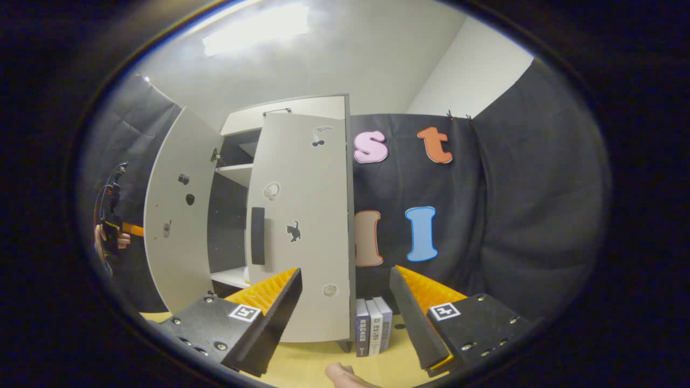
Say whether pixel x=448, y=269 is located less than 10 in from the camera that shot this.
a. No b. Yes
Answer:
a
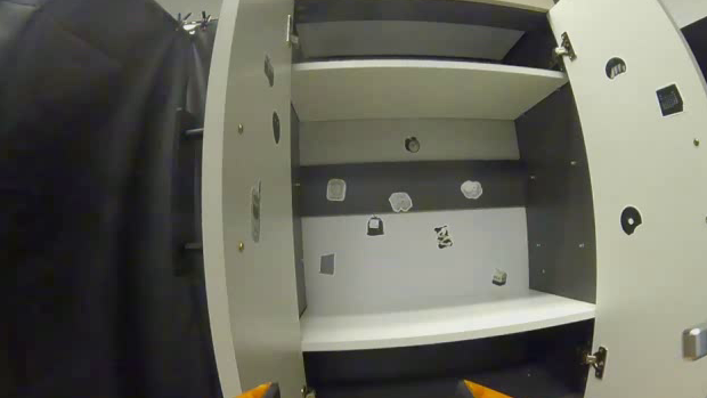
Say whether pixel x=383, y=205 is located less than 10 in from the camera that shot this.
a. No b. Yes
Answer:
a
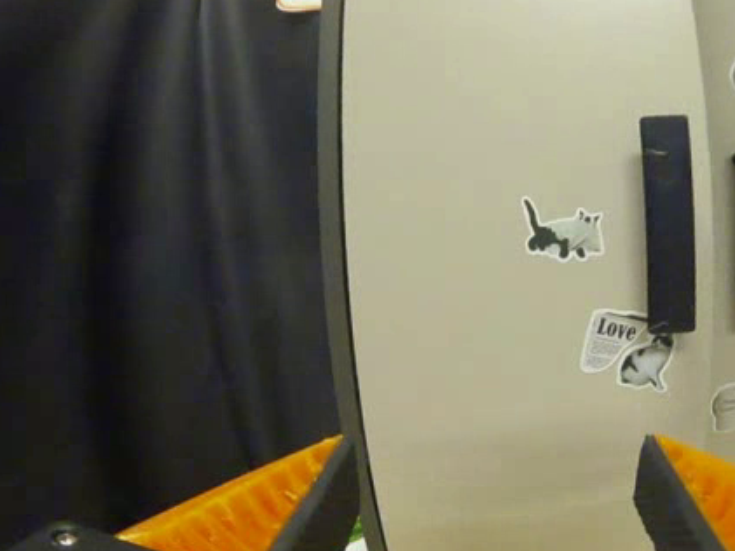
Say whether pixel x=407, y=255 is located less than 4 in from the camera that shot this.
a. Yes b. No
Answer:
b
